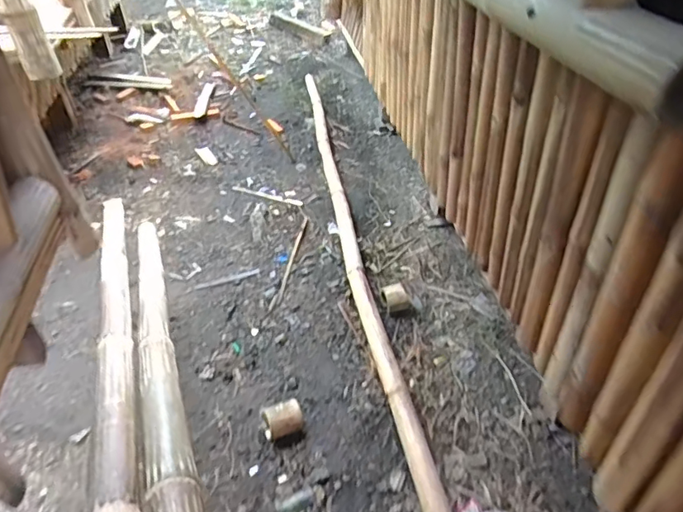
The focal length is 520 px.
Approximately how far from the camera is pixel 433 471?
140.2cm

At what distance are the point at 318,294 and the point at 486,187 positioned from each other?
1.135 meters

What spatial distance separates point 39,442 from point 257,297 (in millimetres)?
783

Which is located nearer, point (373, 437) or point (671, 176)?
point (671, 176)

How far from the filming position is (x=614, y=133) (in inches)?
21.82

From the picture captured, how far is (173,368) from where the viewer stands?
89.5 cm

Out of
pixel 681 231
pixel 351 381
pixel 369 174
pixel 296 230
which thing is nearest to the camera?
pixel 681 231

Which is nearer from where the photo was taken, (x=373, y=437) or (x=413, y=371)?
(x=373, y=437)

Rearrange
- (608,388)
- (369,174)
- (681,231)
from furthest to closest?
(369,174), (608,388), (681,231)

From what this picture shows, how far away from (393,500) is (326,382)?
0.423 metres

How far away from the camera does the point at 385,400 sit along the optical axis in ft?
5.332

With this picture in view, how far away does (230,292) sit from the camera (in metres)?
2.009

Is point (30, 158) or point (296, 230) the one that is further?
point (296, 230)

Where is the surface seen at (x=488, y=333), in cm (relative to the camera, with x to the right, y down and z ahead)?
(56.0, 29.3, 192.8)

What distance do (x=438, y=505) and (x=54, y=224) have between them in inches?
43.23

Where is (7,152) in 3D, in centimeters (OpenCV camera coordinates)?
(-55.0, -17.3, 90.5)

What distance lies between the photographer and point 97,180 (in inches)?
106.29

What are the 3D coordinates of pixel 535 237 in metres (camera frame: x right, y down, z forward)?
(0.309, -0.030, 0.798)

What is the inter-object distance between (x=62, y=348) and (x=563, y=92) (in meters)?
1.753

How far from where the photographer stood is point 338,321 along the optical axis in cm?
188.1

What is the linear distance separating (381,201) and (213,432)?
1.483 m

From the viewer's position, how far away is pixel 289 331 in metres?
1.863

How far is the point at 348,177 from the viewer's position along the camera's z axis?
285.6 cm
